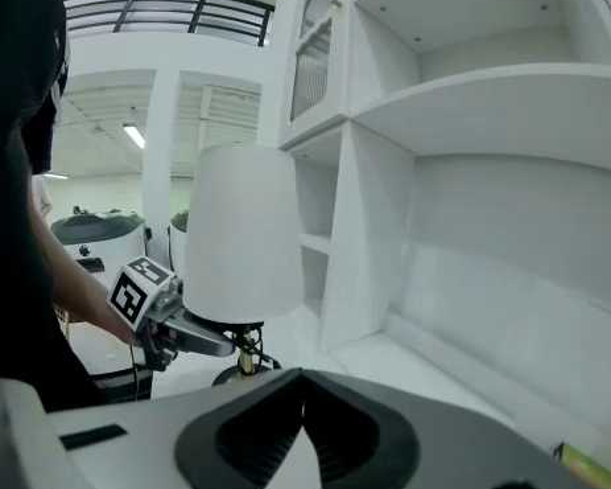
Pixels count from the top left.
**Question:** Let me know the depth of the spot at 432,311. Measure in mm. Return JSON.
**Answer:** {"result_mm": 425}

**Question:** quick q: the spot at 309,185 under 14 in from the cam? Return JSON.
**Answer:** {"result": false}

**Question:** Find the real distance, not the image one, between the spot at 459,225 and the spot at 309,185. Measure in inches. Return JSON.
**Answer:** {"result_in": 17.3}

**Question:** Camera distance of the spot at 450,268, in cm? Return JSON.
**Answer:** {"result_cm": 39.5}

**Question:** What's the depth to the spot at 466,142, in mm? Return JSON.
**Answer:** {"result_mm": 303}

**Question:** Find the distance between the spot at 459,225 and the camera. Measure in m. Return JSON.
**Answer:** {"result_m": 0.378}

